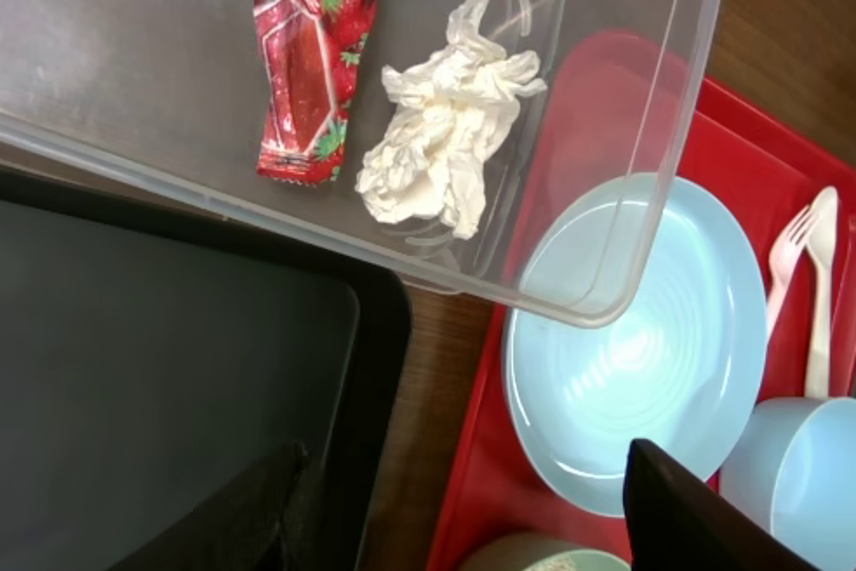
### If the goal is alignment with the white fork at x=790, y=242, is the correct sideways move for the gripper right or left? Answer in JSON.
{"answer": "right"}

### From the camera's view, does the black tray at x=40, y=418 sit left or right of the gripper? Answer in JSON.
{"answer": "left"}

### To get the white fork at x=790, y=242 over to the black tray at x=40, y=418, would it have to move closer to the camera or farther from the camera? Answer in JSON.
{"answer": "closer"}

